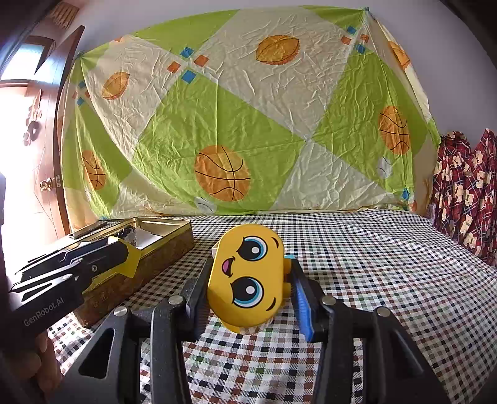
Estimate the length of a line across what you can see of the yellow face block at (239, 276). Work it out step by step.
Physical size ≈ 3.8 cm
Edges: (210, 275), (283, 279)
Size in the image = √((283 − 210)² + (279 − 275)²) = 73 px
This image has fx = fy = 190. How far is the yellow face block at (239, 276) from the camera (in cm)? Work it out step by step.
Depth = focal length × physical size ÷ size in the image = 190 × 3.8 ÷ 73 = 9.9 cm
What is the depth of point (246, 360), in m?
0.131
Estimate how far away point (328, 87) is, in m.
0.422
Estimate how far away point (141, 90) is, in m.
0.444
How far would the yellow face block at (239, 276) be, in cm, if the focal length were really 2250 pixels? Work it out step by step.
Depth = focal length × physical size ÷ size in the image = 2250 × 3.8 ÷ 73 = 117.1 cm
